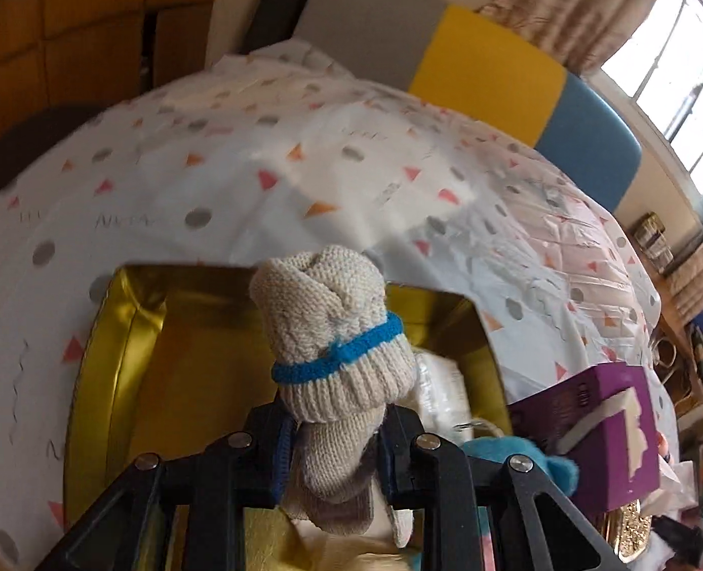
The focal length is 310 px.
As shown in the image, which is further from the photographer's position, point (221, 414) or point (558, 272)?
point (558, 272)

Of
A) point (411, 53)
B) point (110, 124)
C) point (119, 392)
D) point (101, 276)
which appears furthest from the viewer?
point (411, 53)

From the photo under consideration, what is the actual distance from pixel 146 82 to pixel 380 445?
1236 millimetres

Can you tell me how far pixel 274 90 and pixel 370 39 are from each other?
377mm

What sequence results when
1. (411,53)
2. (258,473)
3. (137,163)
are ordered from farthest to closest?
(411,53), (137,163), (258,473)

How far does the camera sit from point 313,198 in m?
0.324

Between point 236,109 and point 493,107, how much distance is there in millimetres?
651

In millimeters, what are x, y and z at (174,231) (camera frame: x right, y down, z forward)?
(-168, -53, 258)

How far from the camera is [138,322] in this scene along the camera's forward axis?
7.64 inches

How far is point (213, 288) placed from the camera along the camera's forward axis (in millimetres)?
209

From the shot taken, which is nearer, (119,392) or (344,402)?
(344,402)

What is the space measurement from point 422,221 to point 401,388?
0.311 m

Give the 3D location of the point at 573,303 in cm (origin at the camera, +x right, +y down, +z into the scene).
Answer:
(38.1, 2.7, 43.3)

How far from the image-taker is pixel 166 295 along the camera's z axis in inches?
8.11

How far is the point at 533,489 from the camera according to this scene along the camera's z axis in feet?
0.172

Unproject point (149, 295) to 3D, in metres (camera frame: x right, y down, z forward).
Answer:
(-0.152, 0.006, 0.198)

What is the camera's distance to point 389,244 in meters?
0.320

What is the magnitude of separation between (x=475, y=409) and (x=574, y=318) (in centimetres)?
29.5

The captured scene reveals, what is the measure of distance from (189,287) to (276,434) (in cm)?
16.3

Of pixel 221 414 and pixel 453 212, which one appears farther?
pixel 453 212

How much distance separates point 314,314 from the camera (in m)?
0.087

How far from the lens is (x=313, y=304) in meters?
0.087

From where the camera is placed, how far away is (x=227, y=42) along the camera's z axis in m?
0.908
